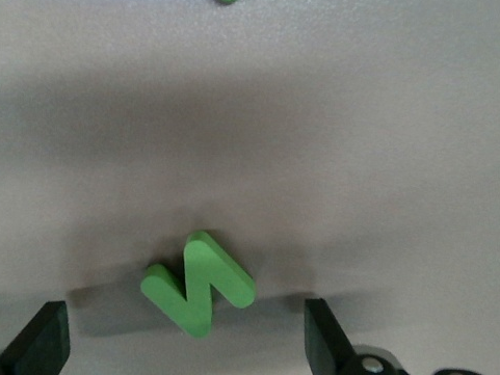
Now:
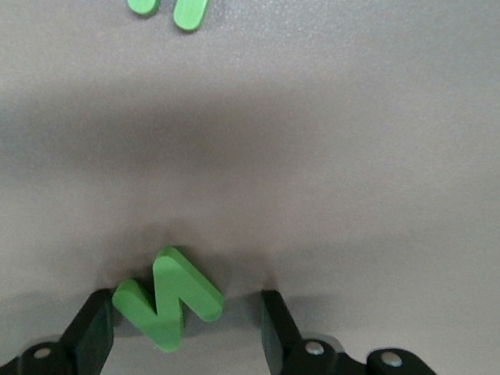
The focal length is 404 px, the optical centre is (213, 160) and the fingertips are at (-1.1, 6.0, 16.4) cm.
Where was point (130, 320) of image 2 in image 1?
[158, 306]
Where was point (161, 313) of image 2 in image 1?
[191, 299]
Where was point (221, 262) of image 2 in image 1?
[254, 247]
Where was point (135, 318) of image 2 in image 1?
[163, 304]
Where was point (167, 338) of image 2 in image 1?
[196, 324]
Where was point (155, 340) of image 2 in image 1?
[183, 326]
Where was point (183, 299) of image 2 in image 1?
[214, 285]
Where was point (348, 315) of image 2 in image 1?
[384, 309]
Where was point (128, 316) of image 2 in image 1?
[156, 302]
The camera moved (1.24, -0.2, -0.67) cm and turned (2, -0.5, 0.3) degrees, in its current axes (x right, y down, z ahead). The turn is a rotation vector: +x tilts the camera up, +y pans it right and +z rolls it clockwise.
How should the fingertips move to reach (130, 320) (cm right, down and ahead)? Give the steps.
In image 1: (158, 306)
Lens distortion: small
Corrected for the turn = (158, 306) rotated by (-2, 0.5, -0.3) degrees = (162, 322)
Parallax in x = 162 - 130 = 32 px
Pixels from centre = 162 - 213 = -51 px
Depth = (focal length * move right - pixels from centre * move ahead) / parallax = (404 * 1.24 - (-51) * (-0.67)) / 32 = (500.96 - 34.17) / 32 = 466.79 / 32 = 14.6 cm
Right of the camera = (x - centre x) * depth / focal length = (130 - 213) * 14.6 / 404 = -3.0 cm
Down from the camera = (y - centre y) * depth / focal length = (320 - 160) * 14.6 / 404 = 5.8 cm
From the fingertips = (right, down, depth) - fingertips = (-3.0, 5.8, 14.6) - (-1.1, 6.0, 16.4) = (-1.9, -0.2, -1.8) cm
Would the fingertips close on that exact spot? yes
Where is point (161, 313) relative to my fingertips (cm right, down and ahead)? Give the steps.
In image 1: (191, 299)
Lens distortion: small
Corrected for the turn = (191, 299) rotated by (-2, 0.5, -0.3) degrees = (195, 315)
Parallax in x = 195 - 161 = 34 px
Pixels from centre = 195 - 213 = -18 px
Depth = (focal length * move right - pixels from centre * move ahead) / parallax = (404 * 1.24 - (-18) * (-0.67)) / 34 = (500.96 - 12.06) / 34 = 488.9 / 34 = 14.4 cm
Right of the camera = (x - centre x) * depth / focal length = (161 - 213) * 14.4 / 404 = -1.9 cm
Down from the camera = (y - centre y) * depth / focal length = (313 - 160) * 14.4 / 404 = 5.5 cm
From the fingertips = (right, down, depth) - fingertips = (-1.9, 5.5, 14.4) - (-1.1, 6.0, 16.4) = (-0.8, -0.5, -2.0) cm
Would the fingertips close on that exact spot? yes
